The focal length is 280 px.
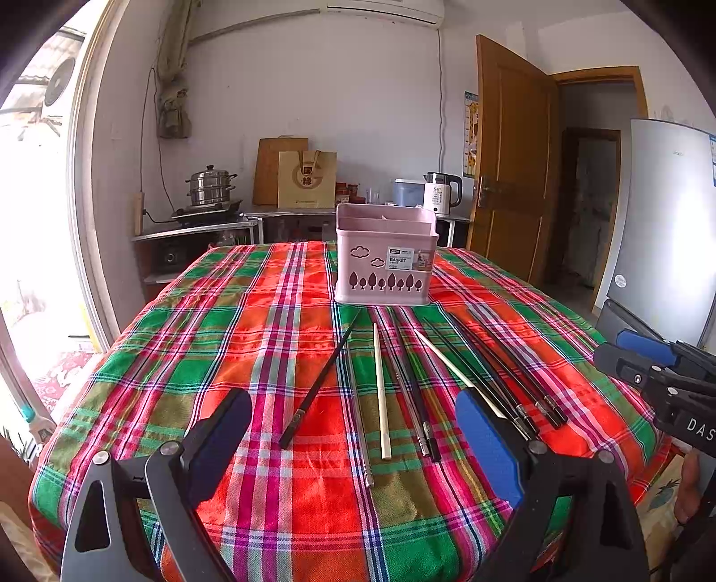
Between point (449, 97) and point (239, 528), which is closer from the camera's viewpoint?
point (239, 528)

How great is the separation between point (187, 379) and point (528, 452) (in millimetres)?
284

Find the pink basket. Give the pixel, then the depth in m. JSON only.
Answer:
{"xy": [386, 255], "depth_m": 0.380}

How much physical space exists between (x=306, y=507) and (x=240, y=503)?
4.3cm

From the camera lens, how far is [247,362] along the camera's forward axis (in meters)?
0.270

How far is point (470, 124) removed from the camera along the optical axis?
4.903 ft

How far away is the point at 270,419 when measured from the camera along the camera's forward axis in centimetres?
20.7

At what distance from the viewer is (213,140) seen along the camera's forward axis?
1.316 meters

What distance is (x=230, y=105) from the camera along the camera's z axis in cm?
123.0

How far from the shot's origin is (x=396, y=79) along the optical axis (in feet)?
4.271

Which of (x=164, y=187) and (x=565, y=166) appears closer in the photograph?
(x=164, y=187)

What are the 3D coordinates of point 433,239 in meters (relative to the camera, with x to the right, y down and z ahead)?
(0.112, -0.105, 0.369)

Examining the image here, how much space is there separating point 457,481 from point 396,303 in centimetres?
28.4

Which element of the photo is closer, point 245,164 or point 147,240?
point 147,240

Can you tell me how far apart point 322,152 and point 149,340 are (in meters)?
1.321

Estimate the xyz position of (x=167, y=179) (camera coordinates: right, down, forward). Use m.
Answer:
(-1.200, -0.854, 1.300)

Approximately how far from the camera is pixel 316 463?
0.573 ft

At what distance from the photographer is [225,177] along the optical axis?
4.066ft
